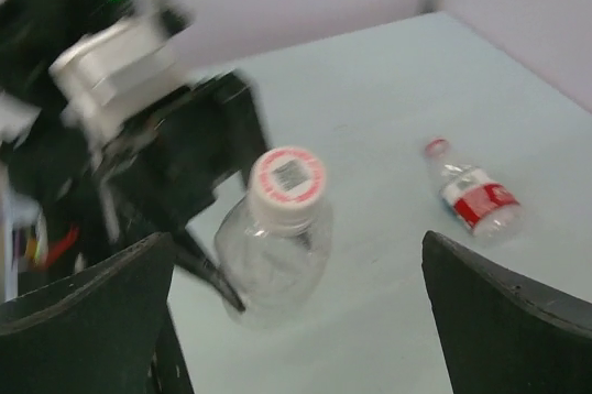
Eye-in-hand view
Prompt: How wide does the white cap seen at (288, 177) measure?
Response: It's about 2.9 centimetres across.

